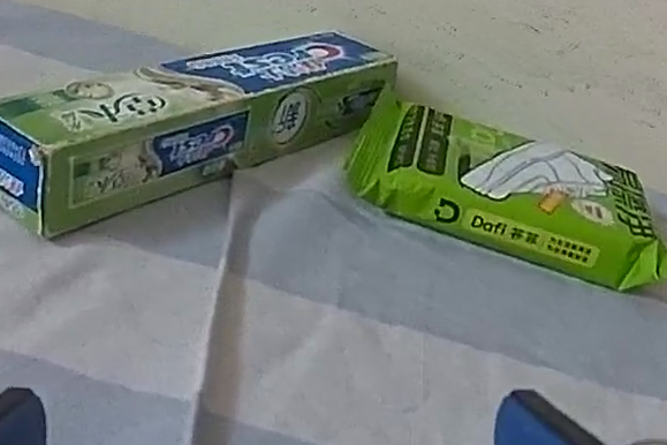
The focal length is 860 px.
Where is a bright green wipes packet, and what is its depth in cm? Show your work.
Position in the image: (540, 202)
Edges: (356, 140), (666, 245)
Span in the image = √((666 - 356)² + (245 - 140)²) = 327 px
Physical span ≈ 12.8 cm
Distance from the camera = focal length · physical span / span in the image = 860 · 12.8 / 327 = 33.7 cm
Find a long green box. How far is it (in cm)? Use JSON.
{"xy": [73, 155], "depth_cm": 25.5}
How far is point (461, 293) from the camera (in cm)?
28.7
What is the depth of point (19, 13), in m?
0.412
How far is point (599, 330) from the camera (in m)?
0.286
